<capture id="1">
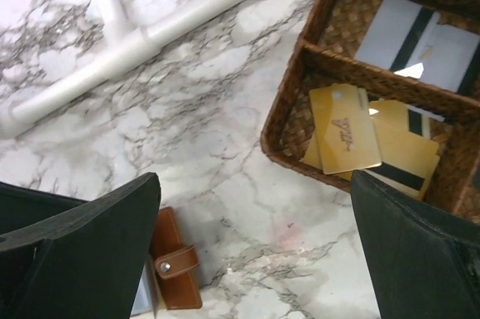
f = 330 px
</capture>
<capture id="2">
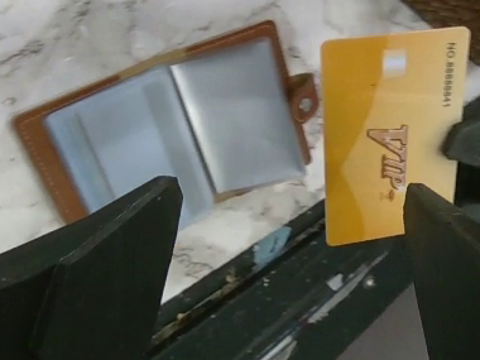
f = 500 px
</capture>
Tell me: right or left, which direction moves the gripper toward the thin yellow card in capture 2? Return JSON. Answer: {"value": "right"}
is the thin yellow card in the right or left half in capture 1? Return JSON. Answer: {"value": "right"}
